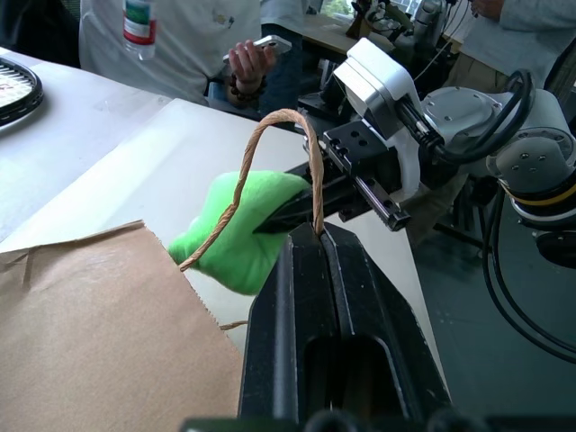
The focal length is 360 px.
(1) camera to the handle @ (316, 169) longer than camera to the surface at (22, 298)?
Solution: nope
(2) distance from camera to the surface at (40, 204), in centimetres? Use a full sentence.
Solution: Along the camera's viewing axis, the surface at (40, 204) is 34.3 centimetres out.
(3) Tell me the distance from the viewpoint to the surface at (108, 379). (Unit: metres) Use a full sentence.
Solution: Measured from the camera, the surface at (108, 379) is 0.129 metres away.
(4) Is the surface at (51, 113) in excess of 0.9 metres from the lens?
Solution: nope
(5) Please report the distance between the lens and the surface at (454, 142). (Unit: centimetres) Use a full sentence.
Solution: From the viewpoint of this photo, the surface at (454, 142) is 22.9 centimetres away.
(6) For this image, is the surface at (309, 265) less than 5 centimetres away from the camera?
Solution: nope
